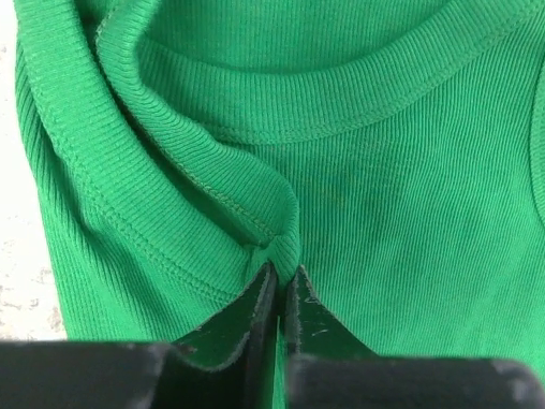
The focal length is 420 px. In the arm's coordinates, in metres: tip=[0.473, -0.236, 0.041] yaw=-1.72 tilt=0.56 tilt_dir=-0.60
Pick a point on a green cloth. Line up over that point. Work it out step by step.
Green cloth: pixel (402, 130)
Spot straight below the gripper: (273, 247)
Offset right in the picture ~ 0.050 m
Offset up in the picture ~ 0.045 m
Picture right, in the arm's axes = (cos(yaw), sin(yaw)) = (cos(-1.72), sin(-1.72)) = (-0.149, -0.989)
Picture up, in the arm's axes = (-sin(yaw), cos(yaw)) = (0.989, -0.149)
Move = offset right * picture right + offset up * picture up = 0.050 * (-0.149, -0.989) + 0.045 * (0.989, -0.149) = (0.037, -0.056) m
New position = tip + move = (0.473, -0.236) + (0.037, -0.056) = (0.510, -0.292) m
Length of the move = sqrt(0.037**2 + (-0.056)**2) = 0.067 m
Lined up before the move (within 0.02 m)? 0.067 >= 0.02, so no
